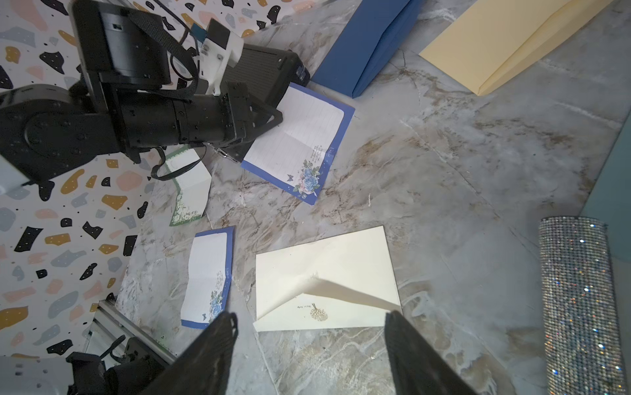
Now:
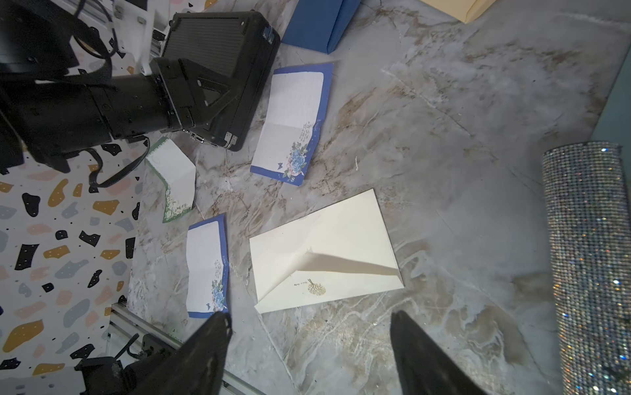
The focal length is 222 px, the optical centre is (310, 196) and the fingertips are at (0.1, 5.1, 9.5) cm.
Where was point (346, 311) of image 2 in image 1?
[345, 341]
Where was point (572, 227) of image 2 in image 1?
[563, 289]
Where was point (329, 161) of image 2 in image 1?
[343, 193]
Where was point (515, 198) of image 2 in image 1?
[514, 255]
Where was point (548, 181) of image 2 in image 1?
[543, 245]
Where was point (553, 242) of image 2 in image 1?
[546, 301]
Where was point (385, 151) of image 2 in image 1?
[397, 193]
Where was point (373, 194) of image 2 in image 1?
[382, 231]
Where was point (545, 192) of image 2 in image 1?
[540, 254]
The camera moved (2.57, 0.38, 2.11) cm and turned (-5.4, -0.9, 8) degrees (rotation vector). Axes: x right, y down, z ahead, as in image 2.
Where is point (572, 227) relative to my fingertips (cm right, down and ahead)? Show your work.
In image 1: (563, 289)
Lens distortion: small
Without the rotation = (563, 289) rotated by (5.4, 0.9, -8) degrees = (573, 231)
Shift in y = 231 - 227 = 4 px, too small to triangulate
Depth by eye ≈ 16.1 cm
Right of the camera ≈ 19.1 cm
Down from the camera ≈ 2.1 cm
From the fingertips = (right, down, depth) - fingertips = (19.1, 2.1, 16.1) - (0.1, 5.1, 9.5) = (19.0, -3.0, 6.6) cm
Would closing now pinch that exact spot? no
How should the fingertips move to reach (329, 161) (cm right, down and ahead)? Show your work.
In image 1: (343, 193)
Lens distortion: small
Without the rotation = (343, 193) rotated by (5.4, 0.9, -8) degrees = (345, 167)
Shift in x = 345 - 329 = 16 px
Pixels from centre = 345 - 310 = 35 px
Depth = (focal length * move right - pixels from centre * move ahead) / shift = (222 * 2.57 - 35 * 2.11) / 16 = (570.54 - 73.85) / 16 = 496.69 / 16 = 31.0 cm
Right of the camera ≈ 2.6 cm
Down from the camera ≈ -4.5 cm
From the fingertips = (right, down, depth) - fingertips = (2.6, -4.5, 31.0) - (0.1, 5.1, 9.5) = (2.5, -9.6, 21.5) cm
Would closing now pinch that exact spot? no
